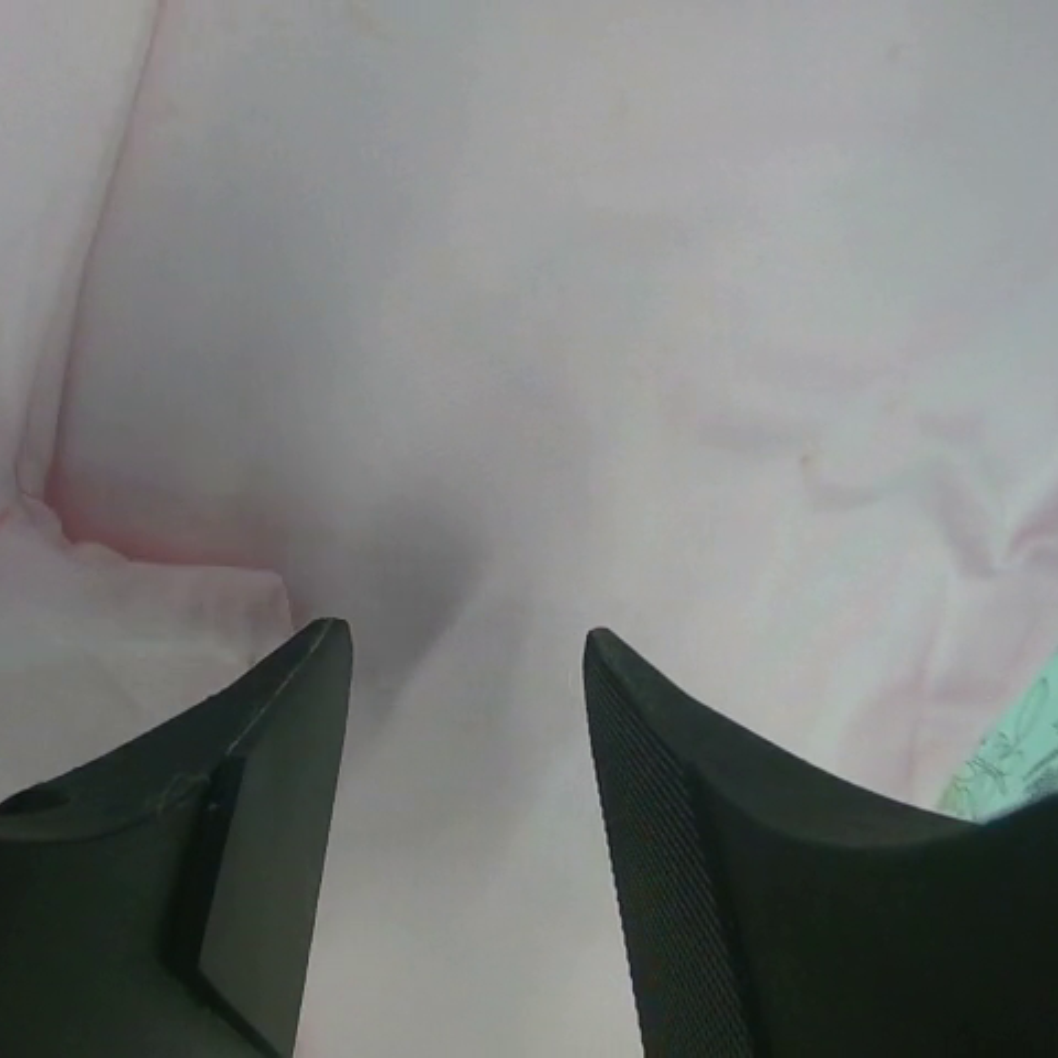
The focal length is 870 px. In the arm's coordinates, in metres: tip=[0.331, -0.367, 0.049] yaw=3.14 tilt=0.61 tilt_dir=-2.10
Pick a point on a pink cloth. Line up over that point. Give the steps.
Pink cloth: pixel (732, 331)
Going straight down, the gripper lands at: (417, 582)
Error right in the image ≈ 0.066 m
Error up in the image ≈ 0.047 m
Image right, in the arm's axes = (cos(yaw), sin(yaw)) = (cos(3.14), sin(3.14)) = (-1.000, 0.002)
Image up, in the arm's axes = (-sin(yaw), cos(yaw)) = (-0.002, -1.000)
Move = error right × image right + error up × image up = 0.066 × (-1.000, 0.002) + 0.047 × (-0.002, -1.000) = (-0.066, -0.047) m
Goal = tip + move = (0.331, -0.367) + (-0.066, -0.047) = (0.265, -0.414) m
Length of the move = √((-0.066)² + (-0.047)²) = 0.081 m
Lined up before moving (within 0.02 m)? 0.081 ≥ 0.02, so no
